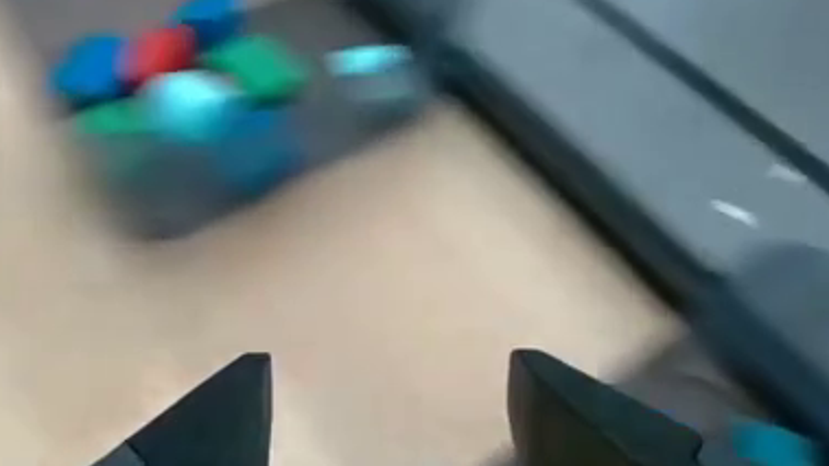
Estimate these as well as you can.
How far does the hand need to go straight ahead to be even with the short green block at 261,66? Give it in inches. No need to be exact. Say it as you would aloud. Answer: ten inches
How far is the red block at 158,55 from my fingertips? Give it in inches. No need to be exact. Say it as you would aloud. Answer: eleven inches
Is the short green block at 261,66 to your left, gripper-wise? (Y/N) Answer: Y
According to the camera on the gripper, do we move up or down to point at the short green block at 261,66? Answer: up
